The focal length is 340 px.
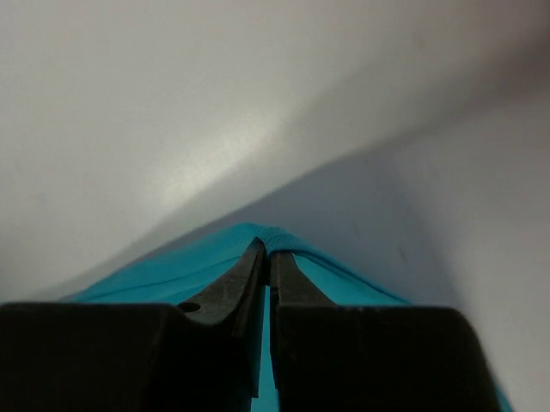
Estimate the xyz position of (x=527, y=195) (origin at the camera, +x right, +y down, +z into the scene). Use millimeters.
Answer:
(145, -5, 197)

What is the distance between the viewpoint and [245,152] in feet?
0.740

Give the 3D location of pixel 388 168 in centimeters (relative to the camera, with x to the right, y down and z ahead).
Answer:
(6.6, -2.2, 20.9)

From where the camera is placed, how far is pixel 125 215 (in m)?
0.261

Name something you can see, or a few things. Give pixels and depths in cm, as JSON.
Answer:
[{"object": "teal t-shirt", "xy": [173, 275], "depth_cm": 26.6}]

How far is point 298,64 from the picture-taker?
20.2cm

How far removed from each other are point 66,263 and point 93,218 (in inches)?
2.25

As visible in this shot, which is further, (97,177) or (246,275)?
(97,177)

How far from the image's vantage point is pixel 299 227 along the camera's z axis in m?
0.233

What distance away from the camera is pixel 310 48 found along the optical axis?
0.650 ft

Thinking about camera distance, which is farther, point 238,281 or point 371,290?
point 371,290

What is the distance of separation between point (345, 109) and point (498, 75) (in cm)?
8.3

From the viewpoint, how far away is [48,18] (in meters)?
0.226

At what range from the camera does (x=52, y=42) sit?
0.756 ft

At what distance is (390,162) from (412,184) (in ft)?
0.062

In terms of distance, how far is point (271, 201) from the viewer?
0.232 metres

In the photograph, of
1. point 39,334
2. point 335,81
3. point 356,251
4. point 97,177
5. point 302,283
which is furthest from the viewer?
point 97,177

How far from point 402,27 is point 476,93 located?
0.181ft
